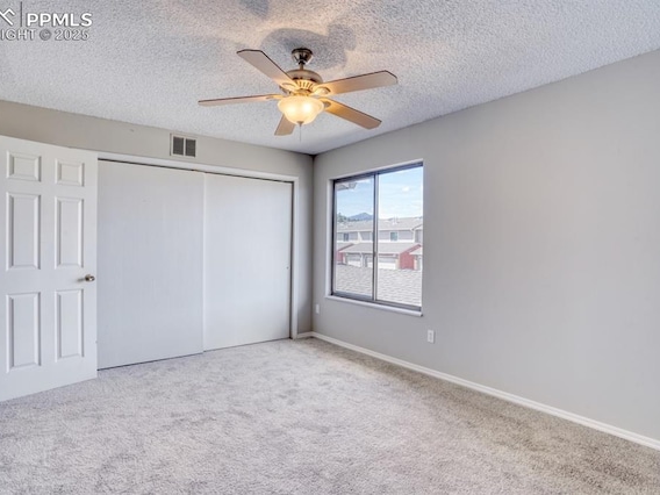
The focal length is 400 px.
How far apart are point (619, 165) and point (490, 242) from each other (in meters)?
1.03

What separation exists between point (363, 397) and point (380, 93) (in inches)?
96.9

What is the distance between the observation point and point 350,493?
202cm

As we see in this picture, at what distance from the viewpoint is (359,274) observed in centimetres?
486

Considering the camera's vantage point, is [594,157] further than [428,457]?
Yes

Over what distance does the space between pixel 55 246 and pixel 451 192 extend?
139 inches

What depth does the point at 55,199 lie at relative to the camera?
11.1 ft

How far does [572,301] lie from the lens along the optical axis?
2920 millimetres

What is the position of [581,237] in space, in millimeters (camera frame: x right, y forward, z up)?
(1770, 2874, 70)

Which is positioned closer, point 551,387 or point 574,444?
point 574,444

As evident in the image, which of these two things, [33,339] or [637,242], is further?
[33,339]

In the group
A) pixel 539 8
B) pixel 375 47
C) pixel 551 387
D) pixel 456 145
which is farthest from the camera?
pixel 456 145

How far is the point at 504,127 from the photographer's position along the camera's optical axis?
3.32 meters

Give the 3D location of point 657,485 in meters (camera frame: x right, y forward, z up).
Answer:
(1.72, 2.16, -1.25)

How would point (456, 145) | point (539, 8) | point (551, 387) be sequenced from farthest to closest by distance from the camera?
point (456, 145) → point (551, 387) → point (539, 8)

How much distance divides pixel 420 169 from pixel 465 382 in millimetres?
2100

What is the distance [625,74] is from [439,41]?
130cm

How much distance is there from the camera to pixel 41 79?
2924mm

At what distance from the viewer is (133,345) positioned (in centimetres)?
405

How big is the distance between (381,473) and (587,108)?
276 centimetres

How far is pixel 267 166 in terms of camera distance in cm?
498

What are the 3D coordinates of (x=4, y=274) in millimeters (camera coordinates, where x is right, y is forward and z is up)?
(-2592, 3106, -217)

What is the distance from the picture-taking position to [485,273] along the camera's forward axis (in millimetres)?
3455
